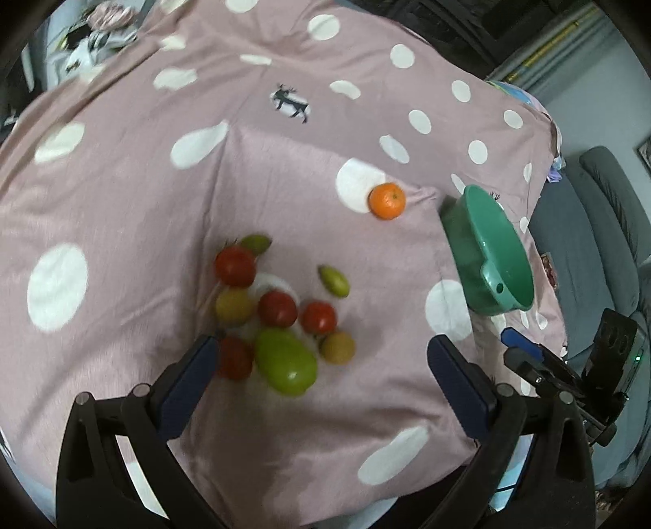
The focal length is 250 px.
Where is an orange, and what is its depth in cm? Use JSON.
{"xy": [387, 200], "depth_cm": 27.4}
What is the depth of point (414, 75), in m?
0.455
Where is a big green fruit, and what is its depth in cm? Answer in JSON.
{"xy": [285, 361], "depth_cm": 14.5}
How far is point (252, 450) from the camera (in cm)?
12.1
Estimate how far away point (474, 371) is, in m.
0.075
